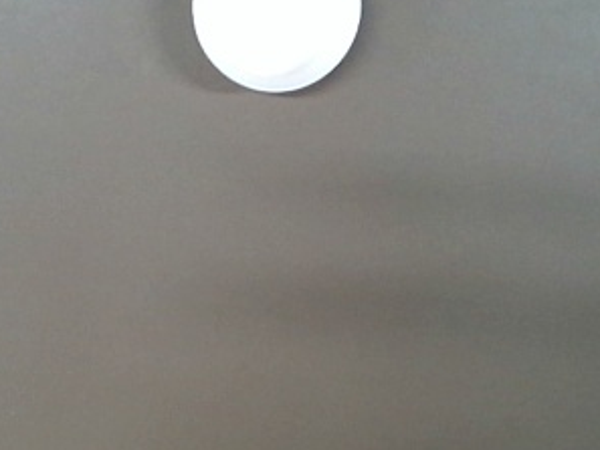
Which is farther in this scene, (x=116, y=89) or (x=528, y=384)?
(x=528, y=384)

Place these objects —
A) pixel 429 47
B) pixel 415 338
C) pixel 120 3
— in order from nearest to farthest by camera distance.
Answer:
pixel 120 3
pixel 429 47
pixel 415 338

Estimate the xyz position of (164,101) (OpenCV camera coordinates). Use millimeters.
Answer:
(-107, -97, 609)

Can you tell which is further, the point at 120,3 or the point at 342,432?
the point at 342,432

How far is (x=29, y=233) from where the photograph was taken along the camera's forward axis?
0.61m

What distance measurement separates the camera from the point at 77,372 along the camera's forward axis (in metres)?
0.64

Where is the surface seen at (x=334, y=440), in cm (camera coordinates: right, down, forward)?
(2.7, 18.5, 68.3)

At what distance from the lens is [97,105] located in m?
0.60

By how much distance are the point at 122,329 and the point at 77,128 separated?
171 millimetres

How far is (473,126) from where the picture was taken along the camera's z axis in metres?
0.65

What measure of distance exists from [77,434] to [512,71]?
46.4 cm

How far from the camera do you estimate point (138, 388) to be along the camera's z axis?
0.65 metres

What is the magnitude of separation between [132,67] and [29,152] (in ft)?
0.35

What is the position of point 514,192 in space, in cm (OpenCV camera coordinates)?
(16.9, -2.6, 65.9)

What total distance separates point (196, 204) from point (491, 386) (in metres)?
0.29

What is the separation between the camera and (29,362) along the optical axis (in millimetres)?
634

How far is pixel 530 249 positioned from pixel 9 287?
42.8 cm

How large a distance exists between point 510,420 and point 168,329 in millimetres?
302

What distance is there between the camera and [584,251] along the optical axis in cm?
67.7

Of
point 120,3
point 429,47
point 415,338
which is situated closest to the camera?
point 120,3

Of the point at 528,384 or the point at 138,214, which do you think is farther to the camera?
the point at 528,384

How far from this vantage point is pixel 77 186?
611 millimetres

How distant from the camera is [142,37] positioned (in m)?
0.60
